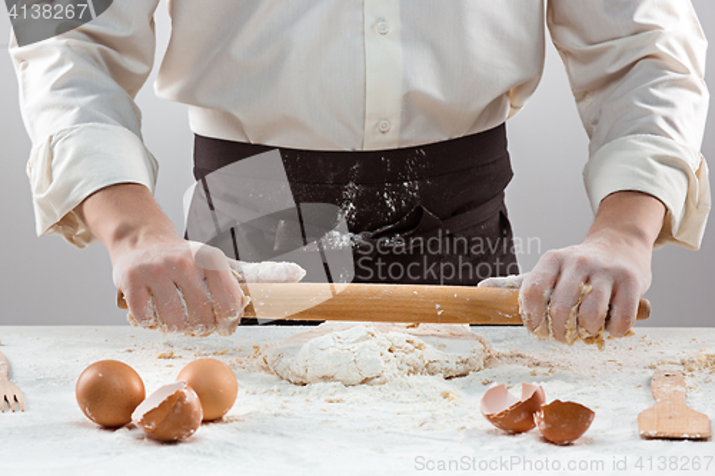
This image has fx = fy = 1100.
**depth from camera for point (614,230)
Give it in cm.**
~96.1 centimeters.

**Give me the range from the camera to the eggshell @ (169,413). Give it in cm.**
~78.6 centimeters.

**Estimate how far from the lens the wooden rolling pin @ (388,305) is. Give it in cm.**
~92.4 centimeters.

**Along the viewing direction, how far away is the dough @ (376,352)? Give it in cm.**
~94.1 centimeters.

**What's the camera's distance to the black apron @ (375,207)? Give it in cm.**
~111.6 centimeters.

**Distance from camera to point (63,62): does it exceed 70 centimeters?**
Yes.

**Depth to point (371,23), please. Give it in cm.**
~105.1 centimeters.

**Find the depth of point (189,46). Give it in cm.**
~107.9 centimeters.

